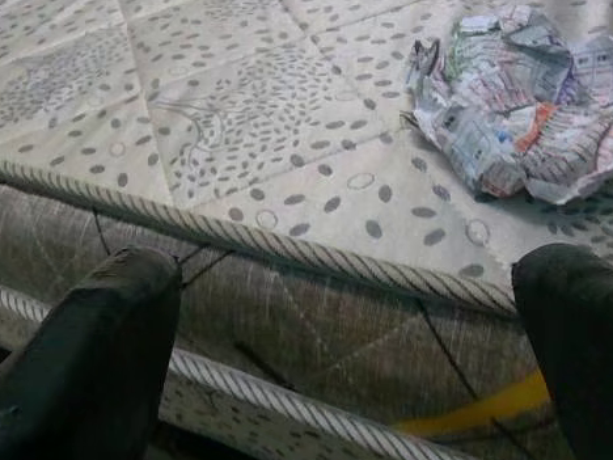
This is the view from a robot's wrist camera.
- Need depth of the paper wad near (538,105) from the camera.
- The distance from the camera to the paper wad near (538,105) is 185 mm.
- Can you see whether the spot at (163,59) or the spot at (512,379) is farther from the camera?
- Of the spot at (163,59) and the spot at (512,379), the one with the larger depth is the spot at (163,59).
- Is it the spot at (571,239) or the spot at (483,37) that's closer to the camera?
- Of the spot at (571,239) and the spot at (483,37), nearest the camera position is the spot at (571,239).
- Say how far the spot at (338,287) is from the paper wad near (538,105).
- The estimated distance from the paper wad near (538,105) to the spot at (338,287) is 95 mm.
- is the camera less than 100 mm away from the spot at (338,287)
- No
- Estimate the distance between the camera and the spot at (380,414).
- The camera is separated from the spot at (380,414) by 192 mm.
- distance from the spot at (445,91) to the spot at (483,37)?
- The real-world distance between the spot at (445,91) and the spot at (483,37) is approximately 30 mm.
